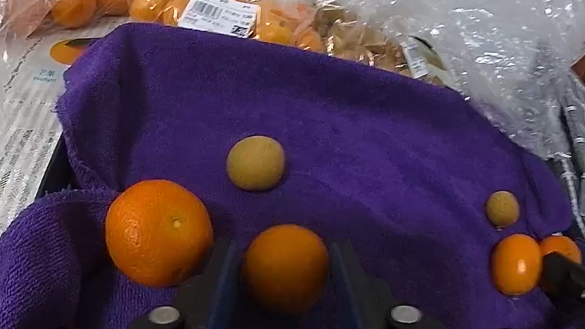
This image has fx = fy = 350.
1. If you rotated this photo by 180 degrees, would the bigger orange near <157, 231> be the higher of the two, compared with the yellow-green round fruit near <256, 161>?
Yes.
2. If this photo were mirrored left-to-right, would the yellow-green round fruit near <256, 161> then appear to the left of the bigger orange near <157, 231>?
Yes.
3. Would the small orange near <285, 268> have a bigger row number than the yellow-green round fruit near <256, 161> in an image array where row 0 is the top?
Yes.
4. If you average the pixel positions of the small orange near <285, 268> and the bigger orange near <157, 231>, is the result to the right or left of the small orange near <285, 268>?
Left.
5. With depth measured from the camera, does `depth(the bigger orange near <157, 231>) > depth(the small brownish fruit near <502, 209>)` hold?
No.
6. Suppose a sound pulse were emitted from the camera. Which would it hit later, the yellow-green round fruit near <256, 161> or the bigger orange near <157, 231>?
The yellow-green round fruit.
